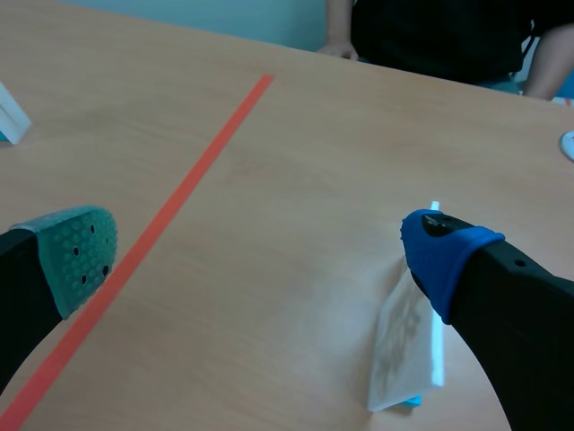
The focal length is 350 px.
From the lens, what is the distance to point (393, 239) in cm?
39.7

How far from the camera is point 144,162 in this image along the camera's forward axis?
460mm

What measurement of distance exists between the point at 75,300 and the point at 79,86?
1.923 feet

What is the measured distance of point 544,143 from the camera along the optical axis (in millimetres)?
493

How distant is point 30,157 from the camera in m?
0.460

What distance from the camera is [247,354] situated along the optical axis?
320mm

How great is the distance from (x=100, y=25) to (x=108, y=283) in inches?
22.76

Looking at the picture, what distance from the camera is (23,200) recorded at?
417 mm

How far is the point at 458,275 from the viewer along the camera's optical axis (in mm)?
89

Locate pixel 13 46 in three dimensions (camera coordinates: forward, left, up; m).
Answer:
(0.627, 0.505, 0.304)

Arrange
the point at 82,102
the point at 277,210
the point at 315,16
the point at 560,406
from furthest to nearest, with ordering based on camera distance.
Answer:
1. the point at 315,16
2. the point at 82,102
3. the point at 277,210
4. the point at 560,406

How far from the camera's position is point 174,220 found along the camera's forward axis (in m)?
0.406

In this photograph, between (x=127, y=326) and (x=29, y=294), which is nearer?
(x=29, y=294)

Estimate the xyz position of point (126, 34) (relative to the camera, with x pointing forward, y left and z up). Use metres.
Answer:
(0.659, 0.317, 0.341)

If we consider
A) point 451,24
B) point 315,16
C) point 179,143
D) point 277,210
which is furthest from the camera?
point 315,16

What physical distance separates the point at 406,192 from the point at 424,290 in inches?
13.86

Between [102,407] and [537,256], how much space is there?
0.459 m

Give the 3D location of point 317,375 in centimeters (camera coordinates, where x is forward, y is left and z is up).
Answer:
(31.0, -2.2, -14.4)

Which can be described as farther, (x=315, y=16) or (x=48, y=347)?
(x=315, y=16)

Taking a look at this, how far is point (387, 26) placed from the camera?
0.728 m

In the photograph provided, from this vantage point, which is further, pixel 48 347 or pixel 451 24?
pixel 451 24

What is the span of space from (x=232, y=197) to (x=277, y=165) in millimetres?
76

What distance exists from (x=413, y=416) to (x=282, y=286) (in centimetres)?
16.2
